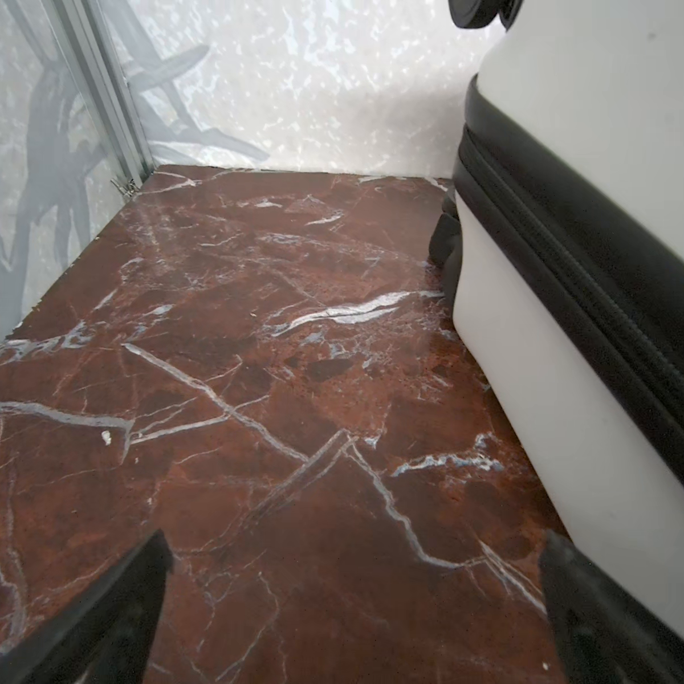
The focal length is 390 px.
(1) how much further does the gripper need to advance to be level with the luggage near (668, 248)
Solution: The forward offset of the luggage near (668, 248) from the gripper's fingertips along the gripper's axis is 2.9 centimetres.
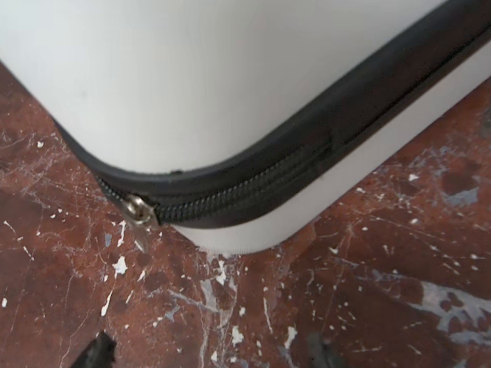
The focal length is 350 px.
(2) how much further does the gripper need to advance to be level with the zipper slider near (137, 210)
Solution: The forward offset of the zipper slider near (137, 210) from the gripper's fingertips along the gripper's axis is 4.5 centimetres.
